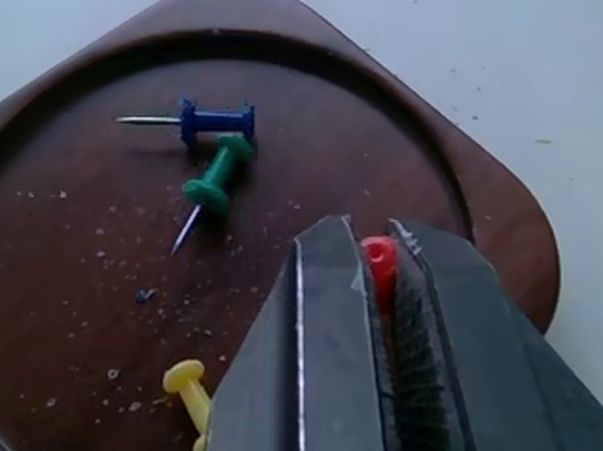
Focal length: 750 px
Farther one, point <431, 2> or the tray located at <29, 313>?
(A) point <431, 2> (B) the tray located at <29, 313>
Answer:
A
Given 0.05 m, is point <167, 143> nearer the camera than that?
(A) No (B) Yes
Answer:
A
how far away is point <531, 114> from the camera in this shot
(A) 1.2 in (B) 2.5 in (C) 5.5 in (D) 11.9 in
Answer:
C
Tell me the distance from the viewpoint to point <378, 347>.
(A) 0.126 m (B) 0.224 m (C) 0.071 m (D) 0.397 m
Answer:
C
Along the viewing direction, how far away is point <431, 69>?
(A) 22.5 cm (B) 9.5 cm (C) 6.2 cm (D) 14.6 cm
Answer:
D
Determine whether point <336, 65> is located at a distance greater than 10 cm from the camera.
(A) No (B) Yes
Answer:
B
